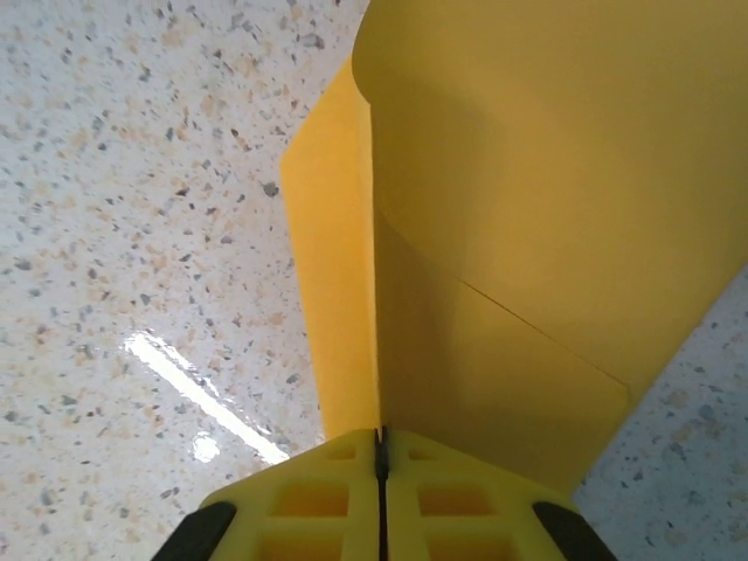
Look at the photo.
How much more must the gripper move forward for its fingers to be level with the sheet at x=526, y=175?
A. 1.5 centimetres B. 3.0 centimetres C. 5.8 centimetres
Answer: B. 3.0 centimetres
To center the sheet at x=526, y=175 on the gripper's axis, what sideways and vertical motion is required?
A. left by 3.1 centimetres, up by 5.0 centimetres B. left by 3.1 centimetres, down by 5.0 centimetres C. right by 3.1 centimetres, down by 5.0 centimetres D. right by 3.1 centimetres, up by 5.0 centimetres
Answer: D. right by 3.1 centimetres, up by 5.0 centimetres
